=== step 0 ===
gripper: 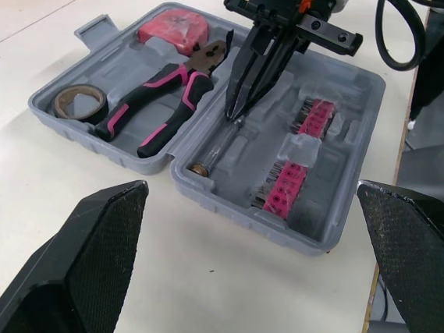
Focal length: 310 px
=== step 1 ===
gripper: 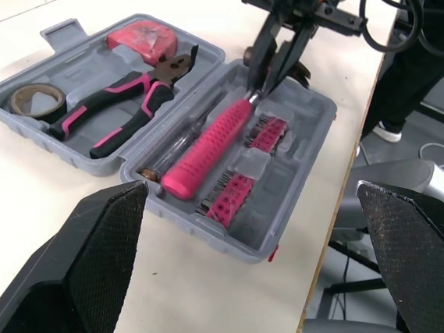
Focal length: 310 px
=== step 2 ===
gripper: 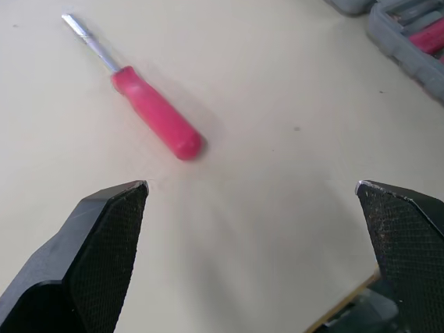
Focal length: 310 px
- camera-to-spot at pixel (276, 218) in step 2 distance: 0.186 metres
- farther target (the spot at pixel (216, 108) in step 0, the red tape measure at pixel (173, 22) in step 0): the red tape measure at pixel (173, 22) in step 0
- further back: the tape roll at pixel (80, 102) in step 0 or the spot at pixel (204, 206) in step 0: the tape roll at pixel (80, 102) in step 0
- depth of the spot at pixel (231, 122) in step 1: 0.254 metres
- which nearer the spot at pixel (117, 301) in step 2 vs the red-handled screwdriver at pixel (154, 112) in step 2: the spot at pixel (117, 301) in step 2
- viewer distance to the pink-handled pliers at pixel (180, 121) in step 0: 0.241 metres
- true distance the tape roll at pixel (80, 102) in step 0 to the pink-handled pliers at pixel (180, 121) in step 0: 0.086 metres
